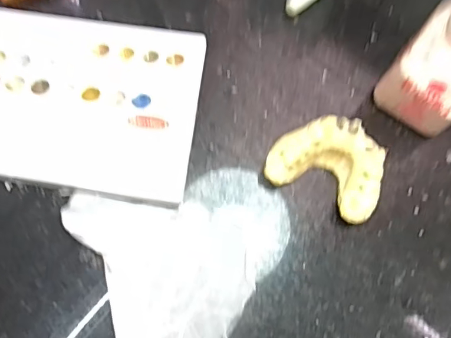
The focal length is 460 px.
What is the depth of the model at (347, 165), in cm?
23.2
